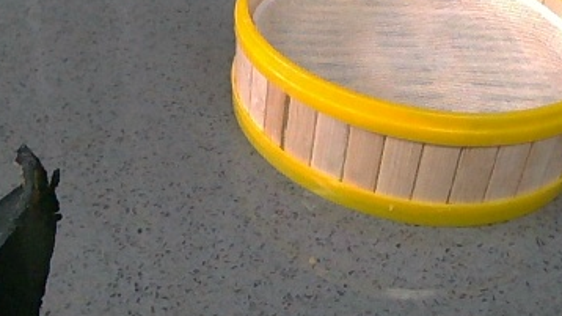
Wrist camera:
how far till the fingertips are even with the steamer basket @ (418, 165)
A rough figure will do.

Something like 15 cm.

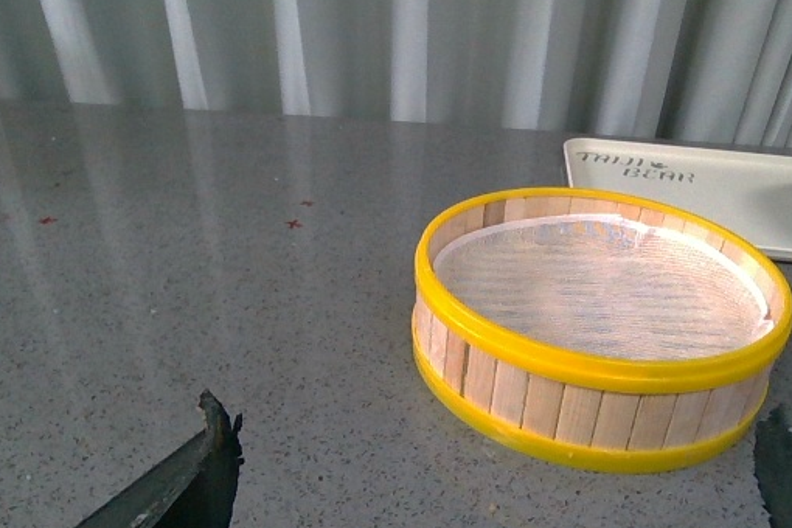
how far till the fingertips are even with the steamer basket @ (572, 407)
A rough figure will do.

Something like 15 cm.

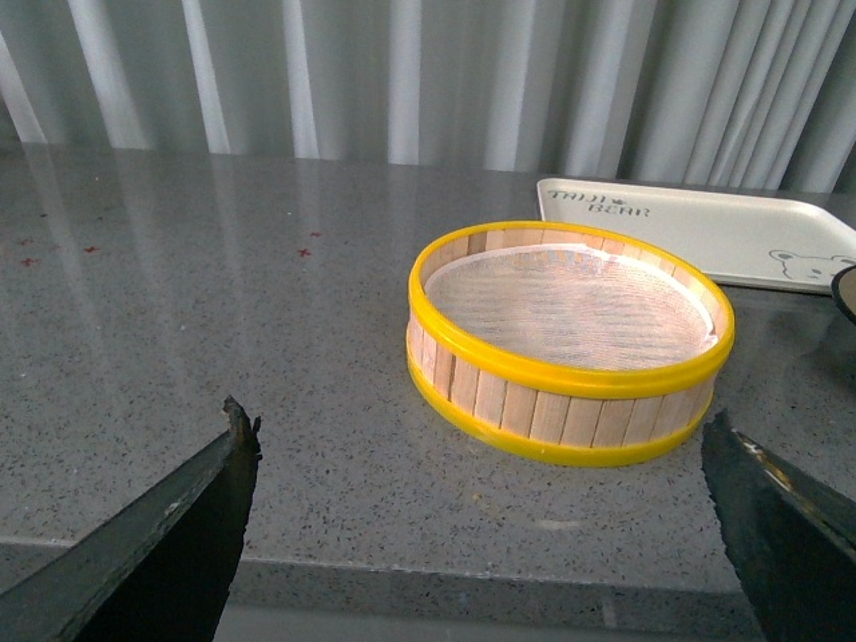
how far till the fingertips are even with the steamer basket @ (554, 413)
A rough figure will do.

Something like 15 cm.

